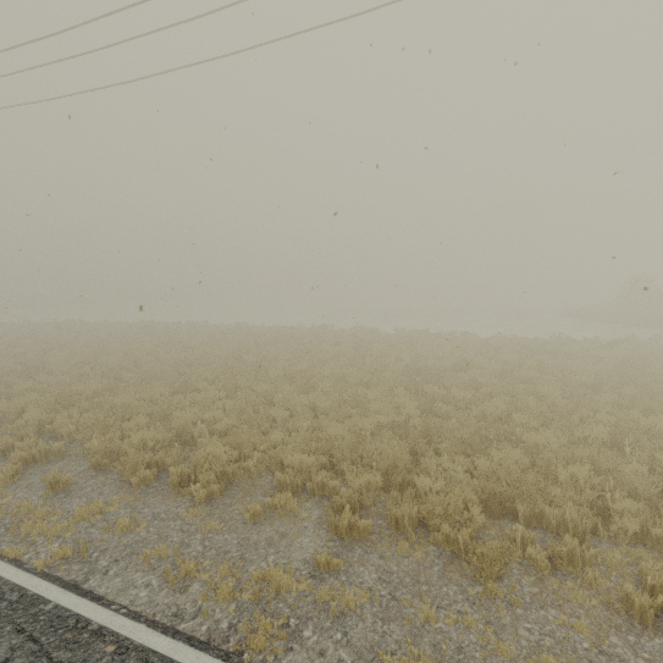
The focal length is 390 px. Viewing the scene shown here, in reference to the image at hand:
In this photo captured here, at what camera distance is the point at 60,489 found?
6.77m

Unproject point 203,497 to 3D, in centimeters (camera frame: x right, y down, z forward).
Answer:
(-209, 273, 623)

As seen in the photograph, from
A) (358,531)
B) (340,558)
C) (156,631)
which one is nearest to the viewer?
(156,631)

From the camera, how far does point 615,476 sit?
20.7 feet

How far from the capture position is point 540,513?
18.3 feet

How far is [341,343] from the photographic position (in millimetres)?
18075

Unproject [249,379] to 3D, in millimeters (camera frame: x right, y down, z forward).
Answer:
(-2779, 1660, 13187)

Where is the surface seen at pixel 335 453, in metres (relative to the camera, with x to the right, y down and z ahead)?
(0.07, 2.35, 7.33)

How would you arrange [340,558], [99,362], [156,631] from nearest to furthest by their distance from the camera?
[156,631] → [340,558] → [99,362]

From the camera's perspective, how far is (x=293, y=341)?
18978 millimetres

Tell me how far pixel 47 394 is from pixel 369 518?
1064cm

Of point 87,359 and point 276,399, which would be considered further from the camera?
point 87,359

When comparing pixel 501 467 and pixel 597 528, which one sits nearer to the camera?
pixel 597 528

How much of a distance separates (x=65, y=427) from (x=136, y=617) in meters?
6.46

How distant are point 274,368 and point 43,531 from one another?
9459mm

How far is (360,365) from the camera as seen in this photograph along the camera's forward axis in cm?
1461

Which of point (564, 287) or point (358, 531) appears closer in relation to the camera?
point (358, 531)

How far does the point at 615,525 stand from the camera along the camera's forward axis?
510 cm

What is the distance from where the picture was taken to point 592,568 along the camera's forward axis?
4673 mm

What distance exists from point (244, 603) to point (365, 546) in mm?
1706
